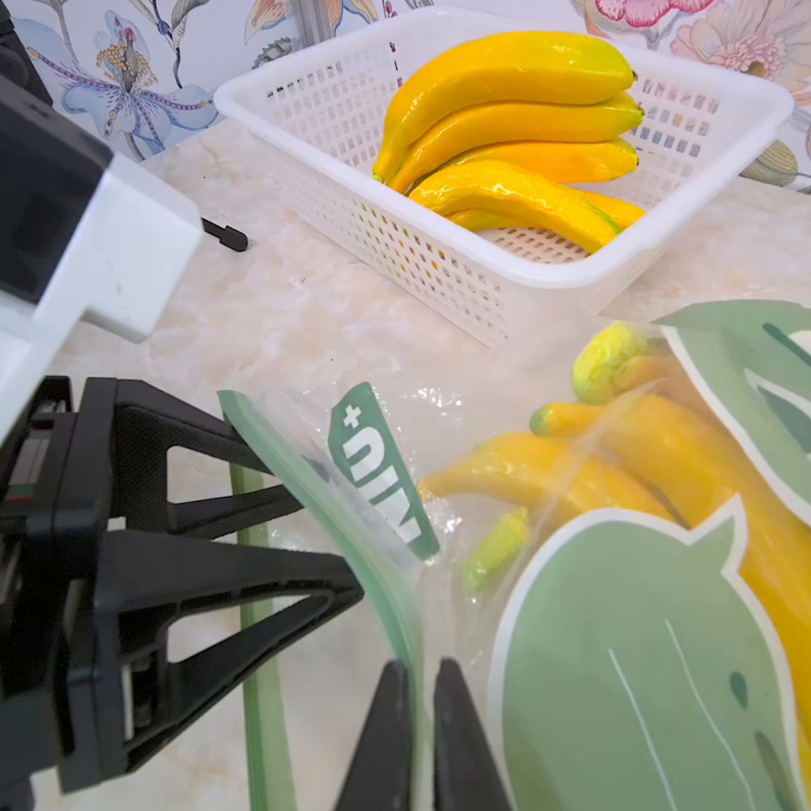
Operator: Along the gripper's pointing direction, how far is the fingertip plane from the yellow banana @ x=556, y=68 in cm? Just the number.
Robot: 32.2
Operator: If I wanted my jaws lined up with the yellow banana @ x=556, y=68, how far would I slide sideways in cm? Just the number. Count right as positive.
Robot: +8.0
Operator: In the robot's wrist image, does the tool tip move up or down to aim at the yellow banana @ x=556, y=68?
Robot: up
